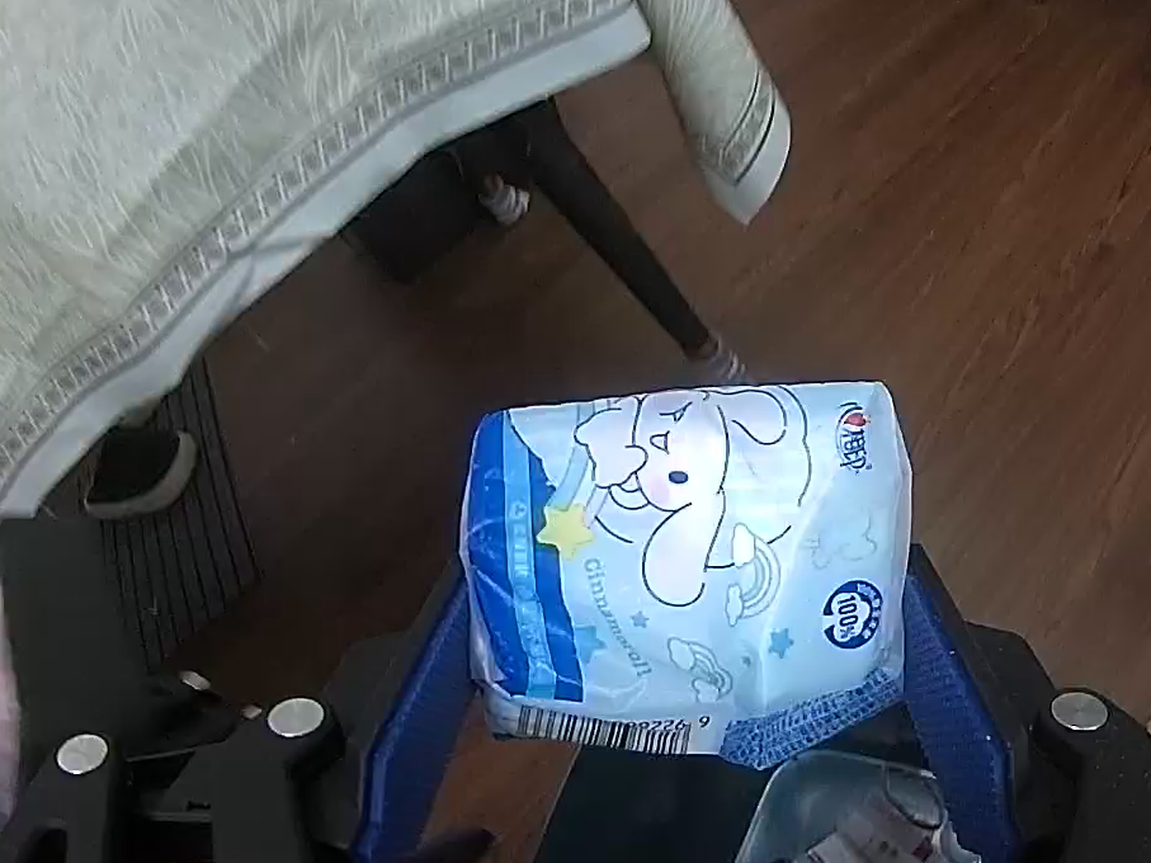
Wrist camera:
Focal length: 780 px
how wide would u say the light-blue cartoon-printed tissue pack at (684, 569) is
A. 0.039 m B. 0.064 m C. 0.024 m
B
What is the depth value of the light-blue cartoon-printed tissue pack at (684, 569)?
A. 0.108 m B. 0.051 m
A
